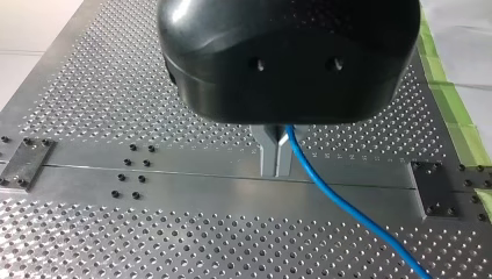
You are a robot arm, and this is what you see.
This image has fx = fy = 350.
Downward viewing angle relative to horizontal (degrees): 48
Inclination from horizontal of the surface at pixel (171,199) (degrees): 0
